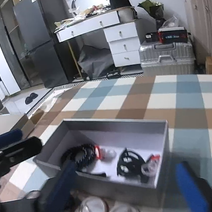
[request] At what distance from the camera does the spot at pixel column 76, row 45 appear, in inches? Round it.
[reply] Roughly 84 in from the viewpoint.
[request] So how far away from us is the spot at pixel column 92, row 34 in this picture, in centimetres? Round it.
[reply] Its depth is about 203 cm.
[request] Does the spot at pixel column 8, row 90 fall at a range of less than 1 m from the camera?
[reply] No.
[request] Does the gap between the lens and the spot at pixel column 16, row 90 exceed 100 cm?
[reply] Yes.
